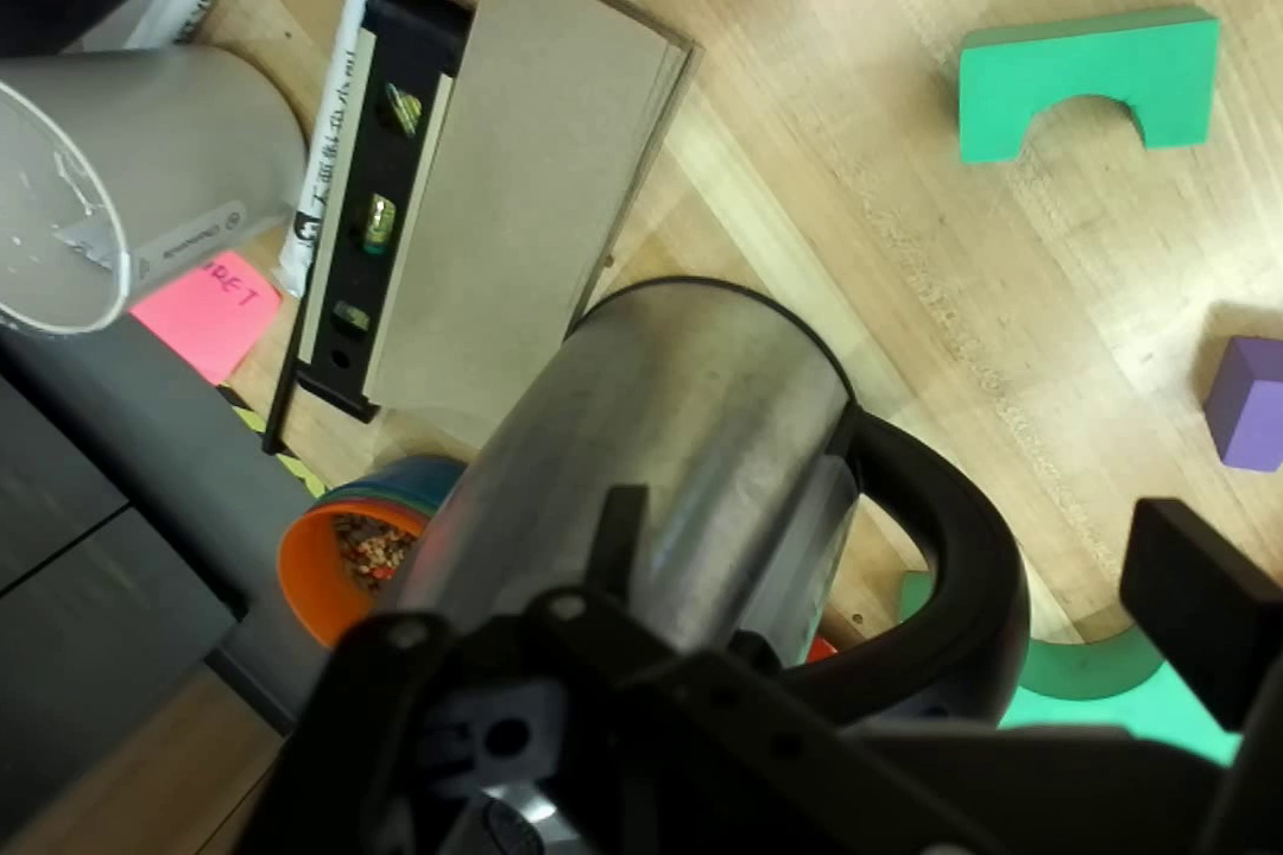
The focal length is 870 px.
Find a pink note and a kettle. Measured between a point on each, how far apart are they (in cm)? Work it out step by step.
Pink note: pixel (209, 312), depth: about 47.3 cm
Kettle: pixel (689, 441), depth: about 30.2 cm
Offset across the image: about 27.6 cm
Depth offset = 47.3 - 30.2 = 17.1 cm
Total distance = sqrt(offset across the image^2 + depth offset^2) = sqrt(27.6^2 + 17.1^2) = 32.5 cm
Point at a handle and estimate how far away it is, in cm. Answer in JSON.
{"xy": [937, 669], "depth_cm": 23.3}
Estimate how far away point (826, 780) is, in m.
0.08
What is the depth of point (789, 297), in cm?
37.9
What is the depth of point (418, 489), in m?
0.45
